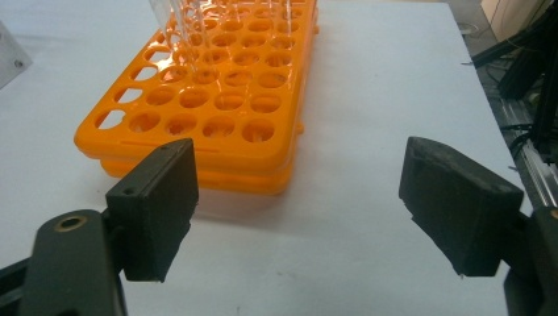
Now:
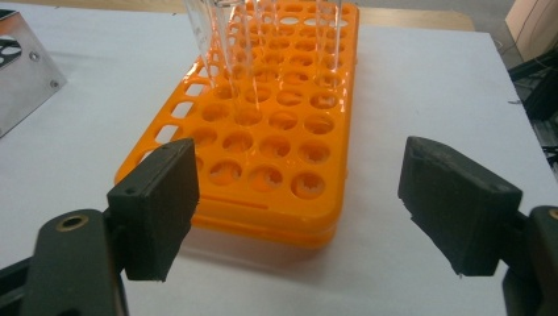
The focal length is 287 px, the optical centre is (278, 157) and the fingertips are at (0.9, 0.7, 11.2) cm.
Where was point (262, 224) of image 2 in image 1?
[212, 166]
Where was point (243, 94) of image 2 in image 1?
[201, 58]
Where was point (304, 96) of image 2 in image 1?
[260, 57]
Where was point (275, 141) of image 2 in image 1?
[229, 96]
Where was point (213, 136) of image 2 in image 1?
[171, 94]
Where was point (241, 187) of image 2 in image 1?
[195, 135]
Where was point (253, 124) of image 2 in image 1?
[209, 82]
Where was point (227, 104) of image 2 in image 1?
[185, 67]
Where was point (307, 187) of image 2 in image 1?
[260, 137]
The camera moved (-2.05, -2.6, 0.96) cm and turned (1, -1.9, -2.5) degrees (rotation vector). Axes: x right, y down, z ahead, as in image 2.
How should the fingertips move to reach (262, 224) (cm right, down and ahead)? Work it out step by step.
In image 1: (212, 166)
Lens distortion: small
With the camera's turn undone = (212, 166) rotated by (-1, 1.9, 2.5) degrees = (221, 168)
Disparity in y = 168 - 224 = -56 px
Pixels from centre = 168 - 157 = 11 px
Depth = (focal length * move down - pixels from centre * move ahead) / disparity = (287 * (-2.6) - 11 * 0.96) / (-56) = (-746.2 - 10.56) / (-56) = -756.76 / (-56) = 13.5 cm
Right of the camera = (x - centre x) * depth / focal length = (262 - 278) * 13.5 / 287 = -0.8 cm
Down from the camera = (y - centre y) * depth / focal length = (224 - 157) * 13.5 / 287 = 3.2 cm
From the fingertips = (right, down, depth) - fingertips = (-0.8, 3.2, 13.5) - (0.9, 0.7, 11.2) = (-1.7, 2.5, 2.3) cm
Would the fingertips close on that exact spot? no
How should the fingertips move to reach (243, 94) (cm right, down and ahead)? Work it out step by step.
In image 1: (201, 58)
Lens distortion: small
With the camera's turn undone = (201, 58) rotated by (-1, 1.9, 2.5) degrees = (216, 61)
Disparity in y = 61 - 94 = -33 px
Pixels from centre = 61 - 157 = -96 px
Depth = (focal length * move down - pixels from centre * move ahead) / disparity = (287 * (-2.6) - (-96) * 0.96) / (-33) = (-746.2 - (-92.16)) / (-33) = -654.04 / (-33) = 19.8 cm
Right of the camera = (x - centre x) * depth / focal length = (243 - 278) * 19.8 / 287 = -2.4 cm
Down from the camera = (y - centre y) * depth / focal length = (94 - 157) * 19.8 / 287 = -4.3 cm
From the fingertips = (right, down, depth) - fingertips = (-2.4, -4.3, 19.8) - (0.9, 0.7, 11.2) = (-3.3, -5.0, 8.6) cm
Would the fingertips close on that exact spot? no
